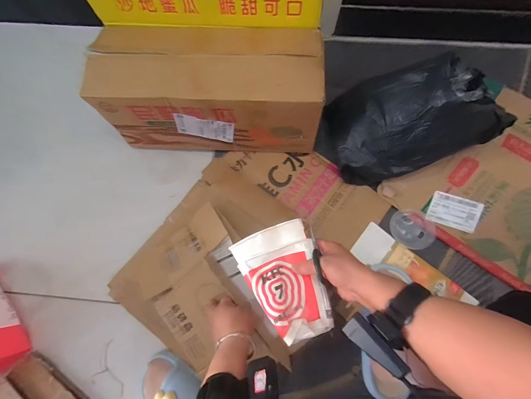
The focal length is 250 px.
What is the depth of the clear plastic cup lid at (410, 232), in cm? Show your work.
Edge pixels: (389, 230), (436, 230)
True size ≈ 10.7 cm
Apparent size = 436 − 389 = 47 px
Depth = focal length × true size / apparent size = 250 × 10.7 / 47 = 56.9 cm
